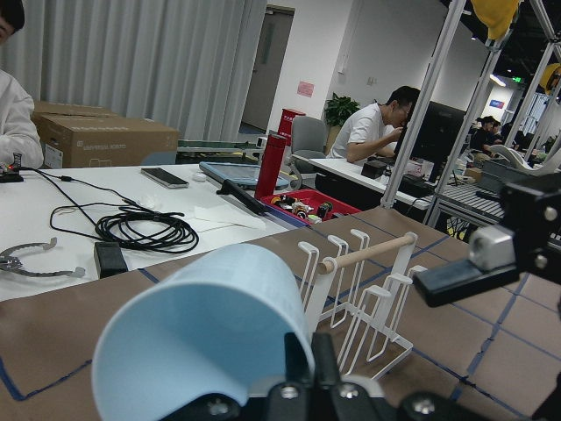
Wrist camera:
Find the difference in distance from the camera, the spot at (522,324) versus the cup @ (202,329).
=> 628mm
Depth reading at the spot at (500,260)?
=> 304mm
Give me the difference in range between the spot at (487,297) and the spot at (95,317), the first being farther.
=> 378mm
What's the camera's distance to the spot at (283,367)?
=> 188mm
